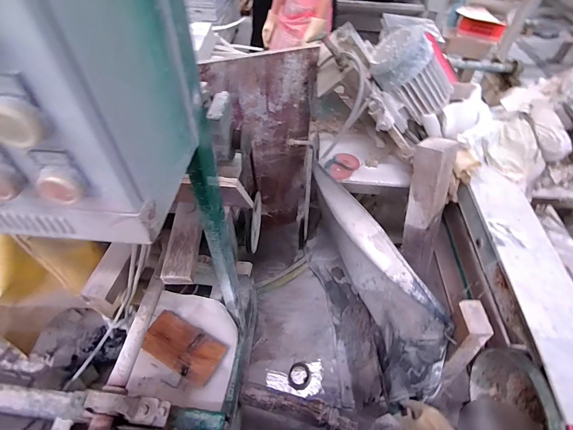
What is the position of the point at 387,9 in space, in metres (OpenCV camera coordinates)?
(0.780, -1.578, 2.378)

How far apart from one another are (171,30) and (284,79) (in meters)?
0.759

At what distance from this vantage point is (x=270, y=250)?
5.260 ft

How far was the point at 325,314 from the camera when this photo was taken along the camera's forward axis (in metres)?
1.398

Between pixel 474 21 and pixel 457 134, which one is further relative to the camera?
pixel 474 21

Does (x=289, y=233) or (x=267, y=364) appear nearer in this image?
(x=267, y=364)

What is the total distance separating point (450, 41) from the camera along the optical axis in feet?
5.960

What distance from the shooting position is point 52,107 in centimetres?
20.1

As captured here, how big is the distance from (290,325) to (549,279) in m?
0.956

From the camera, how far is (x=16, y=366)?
1.164 metres

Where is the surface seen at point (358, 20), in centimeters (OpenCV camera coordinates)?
(55.6, -149.2, 237.4)

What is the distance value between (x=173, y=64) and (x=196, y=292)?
3.181 feet

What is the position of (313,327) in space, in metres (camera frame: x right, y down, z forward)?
(0.119, 0.499, 1.374)

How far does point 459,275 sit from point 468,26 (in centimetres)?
163.9

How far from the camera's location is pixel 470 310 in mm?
675

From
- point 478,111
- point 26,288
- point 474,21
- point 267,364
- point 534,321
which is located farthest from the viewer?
point 474,21

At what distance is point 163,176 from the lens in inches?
12.32

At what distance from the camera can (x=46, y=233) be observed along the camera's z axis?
30.8 cm

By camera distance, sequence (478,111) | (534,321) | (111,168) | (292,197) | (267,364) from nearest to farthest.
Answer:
(111,168)
(534,321)
(478,111)
(267,364)
(292,197)

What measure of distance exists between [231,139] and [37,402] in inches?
30.86

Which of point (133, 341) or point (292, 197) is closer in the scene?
point (133, 341)

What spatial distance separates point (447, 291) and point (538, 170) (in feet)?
1.496

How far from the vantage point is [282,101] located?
1.070 metres
